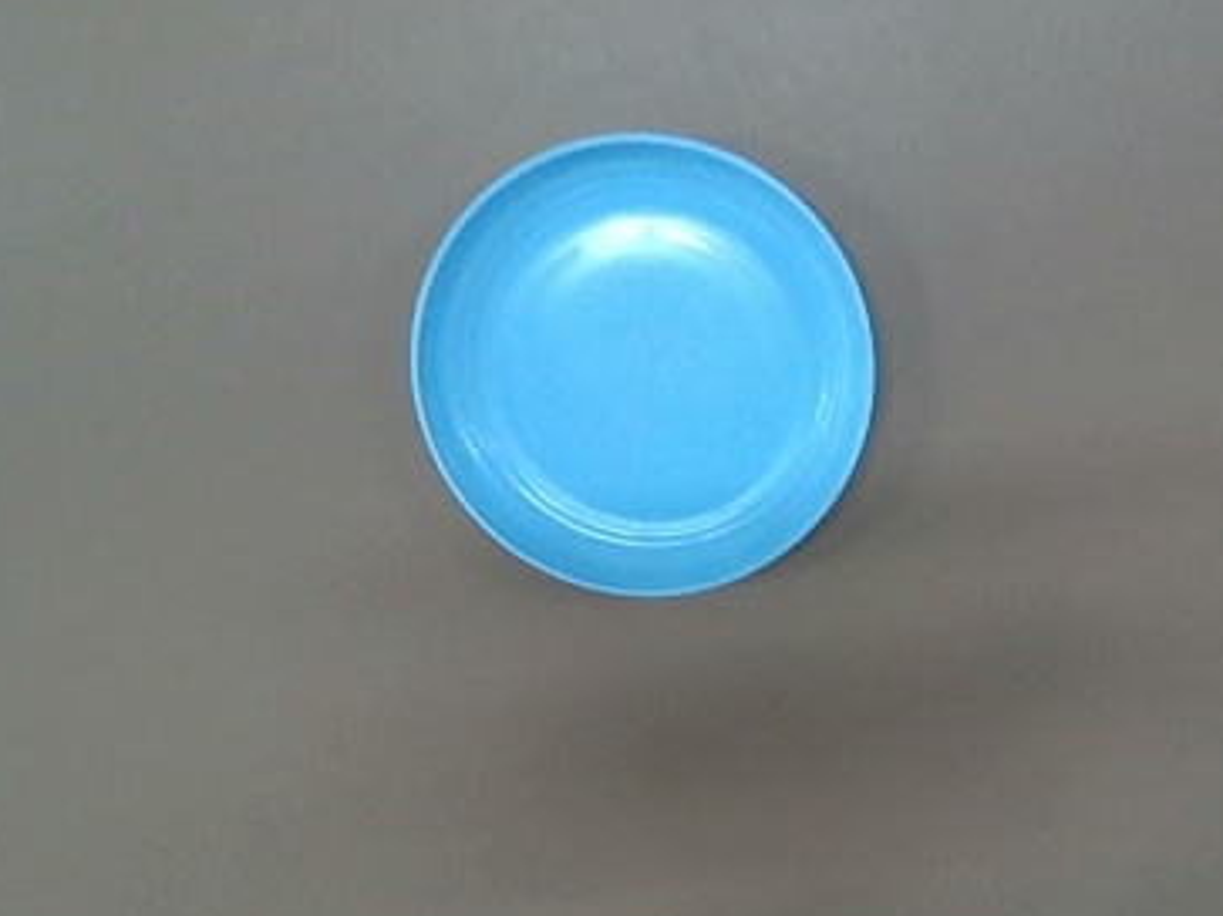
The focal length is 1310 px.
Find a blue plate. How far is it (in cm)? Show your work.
Position in the image: (641, 324)
Edges: (412, 365), (874, 365)
Size in the image = 874 - 412 = 462 px
Actual size ≈ 19.7 cm
Depth = focal length * actual size / size in the image = 1310 * 19.7 / 462 = 55.9 cm
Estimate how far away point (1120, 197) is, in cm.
56.4
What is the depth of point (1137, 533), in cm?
59.7
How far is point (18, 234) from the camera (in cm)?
56.7
